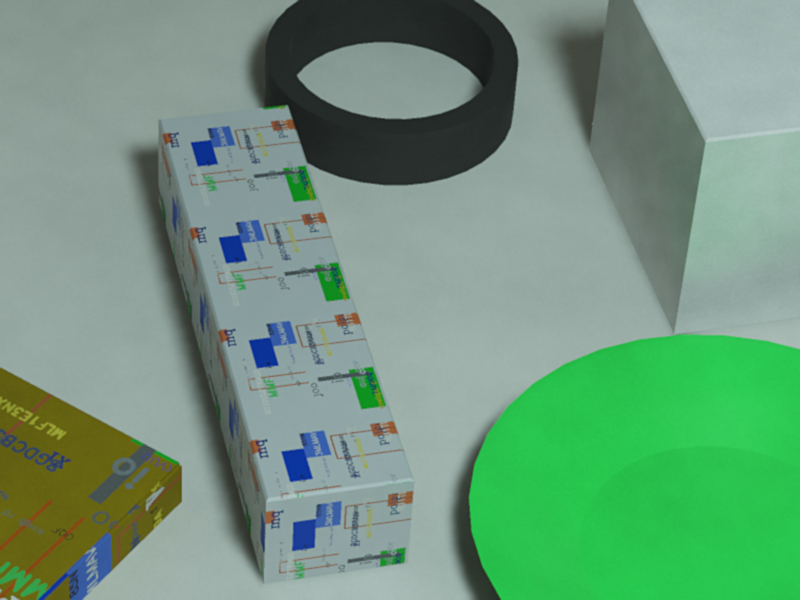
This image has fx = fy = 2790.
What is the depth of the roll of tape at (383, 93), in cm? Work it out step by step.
Actual size ≈ 9.2 cm
Endpoints: (264, 93), (515, 93)
Size in the image = 515 - 264 = 251 px
Distance from the camera = focal length * actual size / size in the image = 2790 * 9.2 / 251 = 102.3 cm
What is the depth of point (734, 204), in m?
0.921
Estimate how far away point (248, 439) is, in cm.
85.7
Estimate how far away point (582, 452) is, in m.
0.900
